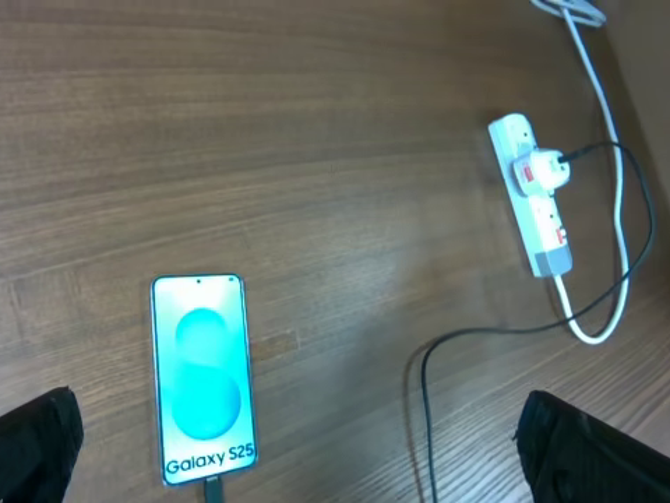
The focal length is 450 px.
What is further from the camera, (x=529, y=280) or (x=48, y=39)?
(x=529, y=280)

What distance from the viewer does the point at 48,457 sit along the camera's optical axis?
0.262 ft

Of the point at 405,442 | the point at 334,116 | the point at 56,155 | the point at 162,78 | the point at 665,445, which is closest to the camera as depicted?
the point at 56,155

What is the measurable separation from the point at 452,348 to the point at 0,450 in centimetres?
44.4

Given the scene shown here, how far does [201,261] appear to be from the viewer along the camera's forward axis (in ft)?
1.148

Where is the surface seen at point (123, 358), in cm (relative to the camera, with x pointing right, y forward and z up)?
(-14.8, 30.6, -7.4)

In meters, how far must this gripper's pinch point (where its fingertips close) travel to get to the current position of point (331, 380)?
0.304

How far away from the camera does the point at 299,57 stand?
1.458ft

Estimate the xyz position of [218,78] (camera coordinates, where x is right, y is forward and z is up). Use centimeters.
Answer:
(-10.3, 39.2, 15.2)

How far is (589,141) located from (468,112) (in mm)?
264

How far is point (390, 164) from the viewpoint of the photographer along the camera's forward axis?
47.8 centimetres

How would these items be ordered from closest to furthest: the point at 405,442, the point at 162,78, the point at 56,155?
the point at 56,155
the point at 162,78
the point at 405,442

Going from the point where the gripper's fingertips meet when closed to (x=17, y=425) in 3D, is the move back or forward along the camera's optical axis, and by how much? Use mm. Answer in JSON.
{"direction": "back", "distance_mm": 23}

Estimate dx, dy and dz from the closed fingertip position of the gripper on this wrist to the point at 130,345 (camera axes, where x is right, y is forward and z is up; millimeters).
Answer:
(-137, 215, -32)

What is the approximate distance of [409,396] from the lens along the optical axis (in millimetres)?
429

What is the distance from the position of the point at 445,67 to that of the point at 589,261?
329mm

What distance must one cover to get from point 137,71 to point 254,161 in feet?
0.384

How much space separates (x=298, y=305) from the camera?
0.386 meters

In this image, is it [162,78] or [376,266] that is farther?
[376,266]

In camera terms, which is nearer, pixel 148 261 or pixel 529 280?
pixel 148 261

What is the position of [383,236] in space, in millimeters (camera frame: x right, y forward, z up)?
(47, 453, 14)

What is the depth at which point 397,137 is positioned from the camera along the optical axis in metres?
0.492

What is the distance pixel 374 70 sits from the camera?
0.497 meters

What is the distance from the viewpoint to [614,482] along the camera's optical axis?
70 mm

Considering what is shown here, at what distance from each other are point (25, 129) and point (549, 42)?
0.718 meters

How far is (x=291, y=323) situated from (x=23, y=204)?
0.215 m

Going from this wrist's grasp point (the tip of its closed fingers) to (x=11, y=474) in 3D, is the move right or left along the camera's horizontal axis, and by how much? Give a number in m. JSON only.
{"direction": "left", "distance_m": 0.046}
